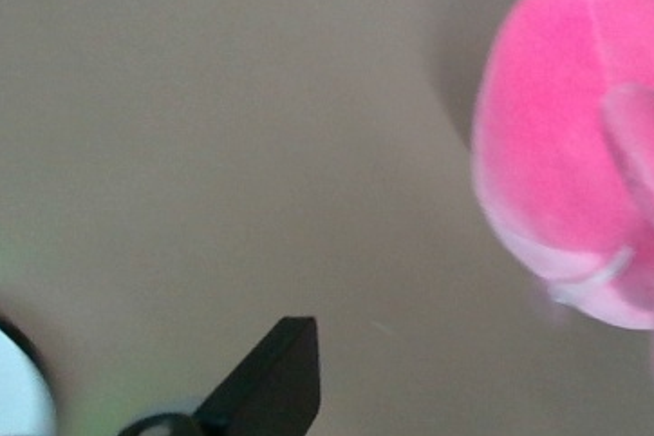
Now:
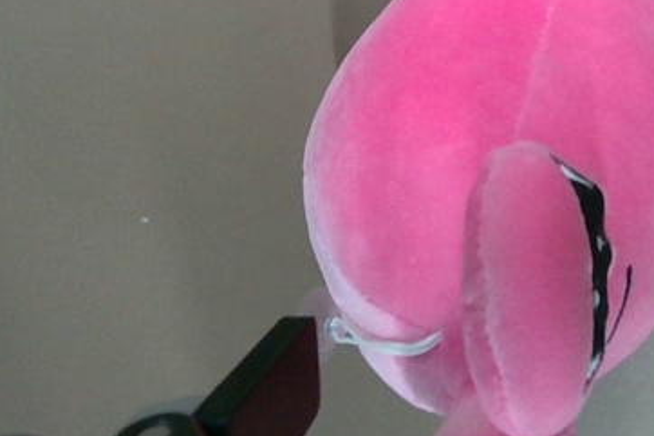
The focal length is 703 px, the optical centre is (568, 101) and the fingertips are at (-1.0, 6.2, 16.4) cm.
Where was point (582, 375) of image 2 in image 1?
out of view
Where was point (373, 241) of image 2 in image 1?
[555, 211]
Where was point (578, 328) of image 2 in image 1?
out of view
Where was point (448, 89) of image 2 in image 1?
[555, 91]
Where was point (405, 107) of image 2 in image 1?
[534, 117]
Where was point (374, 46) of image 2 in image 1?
[493, 94]
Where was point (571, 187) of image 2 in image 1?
out of view
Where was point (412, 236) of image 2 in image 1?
[579, 193]
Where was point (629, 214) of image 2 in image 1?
out of view
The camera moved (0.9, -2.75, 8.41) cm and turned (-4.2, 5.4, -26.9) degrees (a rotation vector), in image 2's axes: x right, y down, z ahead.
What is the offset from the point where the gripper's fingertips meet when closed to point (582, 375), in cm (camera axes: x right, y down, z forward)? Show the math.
In image 1: out of view, so can't triangulate
Estimated depth ≈ 15.0 cm
Right of the camera = (x − centre x) × depth ÷ focal length = (582 − 568) × 15.0 ÷ 703 = 0.3 cm
Down from the camera = (y − centre y) × depth ÷ focal length = (375 − 101) × 15.0 ÷ 703 = 5.8 cm
From the fingertips = (right, down, depth) − fingertips = (0.3, 5.8, 15.0) − (-1.0, 6.2, 16.4) = (1.3, -0.4, -1.4) cm
Between the fingers? yes
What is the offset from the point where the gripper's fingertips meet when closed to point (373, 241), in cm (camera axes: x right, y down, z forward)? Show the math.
In image 1: (555, 211)
Lens distortion: small
With the camera's turn undone = (555, 211) rotated by (4.2, -5.4, 26.9) degrees = (454, 128)
Parallax in y = 128 − 241 = -113 px
Pixels from centre = 128 − 101 = 27 px
Depth = (focal length × move down − pixels from centre × move ahead) ÷ parallax = (703 × (-2.75) − 27 × 8.41) ÷ (-113) = (-1933.25 − 227.07) ÷ (-113) = -2160.32 ÷ (-113) = 19.1 cm
Right of the camera = (x − centre x) × depth ÷ focal length = (373 − 568) × 19.1 ÷ 703 = -5.3 cm
Down from the camera = (y − centre y) × depth ÷ focal length = (241 − 101) × 19.1 ÷ 703 = 3.8 cm
From the fingertips = (right, down, depth) − fingertips = (-5.3, 3.8, 19.1) − (-1.0, 6.2, 16.4) = (-4.3, -2.4, 2.7) cm
Between the fingers? no
